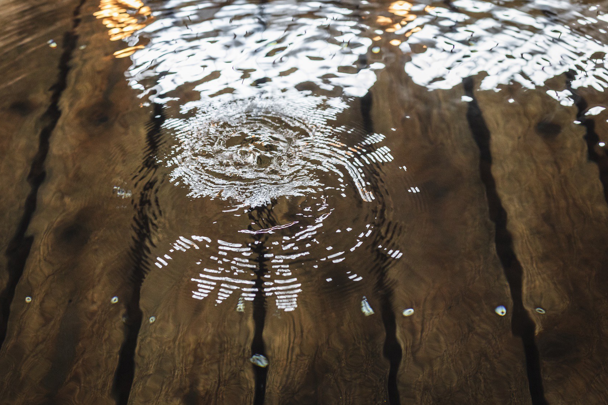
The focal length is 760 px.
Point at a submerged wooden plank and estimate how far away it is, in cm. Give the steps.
Position in the image: (442, 252)
Endpoints: (399, 56), (471, 402)
Size in pixels = √((471 − 399)² + (402 − 56)²) = 353 px
Physical size ≈ 43.0 cm
Distance = focal length × physical size ÷ size in pixels = 760 × 43.0 ÷ 353 = 92.6 cm
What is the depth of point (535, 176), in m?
1.00
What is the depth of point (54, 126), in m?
1.10
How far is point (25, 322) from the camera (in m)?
0.88
